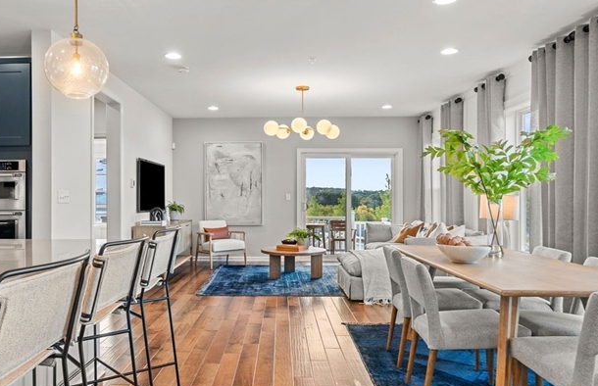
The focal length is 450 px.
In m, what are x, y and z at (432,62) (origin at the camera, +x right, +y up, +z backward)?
(1.47, 1.45, -5.20)

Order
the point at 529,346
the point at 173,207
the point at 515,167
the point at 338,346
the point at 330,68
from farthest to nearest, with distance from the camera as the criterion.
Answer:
the point at 173,207 > the point at 330,68 > the point at 338,346 > the point at 515,167 > the point at 529,346

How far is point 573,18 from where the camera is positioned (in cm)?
400

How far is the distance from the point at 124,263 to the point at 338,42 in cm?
333

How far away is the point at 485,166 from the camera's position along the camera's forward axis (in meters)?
3.00

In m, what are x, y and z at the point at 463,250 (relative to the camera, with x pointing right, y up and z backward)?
(1.00, -0.36, -2.86)

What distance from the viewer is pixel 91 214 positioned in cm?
444

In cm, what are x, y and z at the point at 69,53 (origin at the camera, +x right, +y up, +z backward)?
(-130, 78, -248)

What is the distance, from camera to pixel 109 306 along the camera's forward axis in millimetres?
1918

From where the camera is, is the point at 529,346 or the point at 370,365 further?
the point at 370,365

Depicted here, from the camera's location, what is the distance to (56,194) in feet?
13.0

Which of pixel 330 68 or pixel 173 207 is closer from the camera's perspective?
pixel 330 68

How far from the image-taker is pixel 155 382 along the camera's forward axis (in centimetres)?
272

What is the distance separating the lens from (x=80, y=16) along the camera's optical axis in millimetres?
3642

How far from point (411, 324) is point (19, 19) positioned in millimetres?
3891

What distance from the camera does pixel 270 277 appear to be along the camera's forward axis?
20.8 feet

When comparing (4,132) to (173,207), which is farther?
(173,207)

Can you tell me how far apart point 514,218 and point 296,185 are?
5240mm

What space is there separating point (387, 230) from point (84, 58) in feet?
19.2

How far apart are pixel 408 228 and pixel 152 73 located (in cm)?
404

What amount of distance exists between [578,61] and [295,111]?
4.61m

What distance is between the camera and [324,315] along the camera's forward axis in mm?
4455

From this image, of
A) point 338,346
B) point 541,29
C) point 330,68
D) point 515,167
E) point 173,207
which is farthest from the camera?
point 173,207
